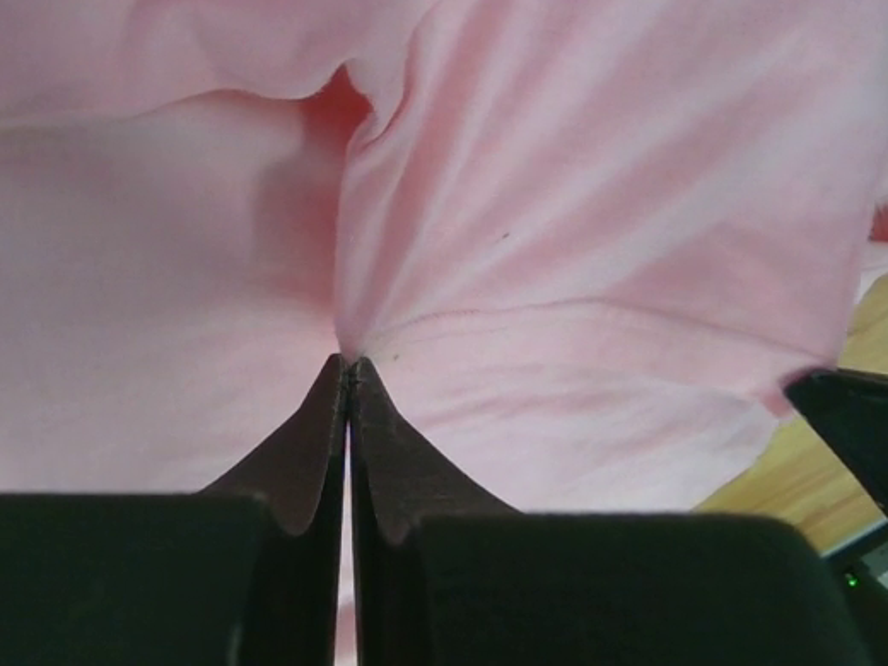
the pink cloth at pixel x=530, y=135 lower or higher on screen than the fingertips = Higher.
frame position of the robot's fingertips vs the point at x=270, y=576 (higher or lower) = Higher.
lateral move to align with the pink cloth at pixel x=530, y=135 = 0.045 meters right.
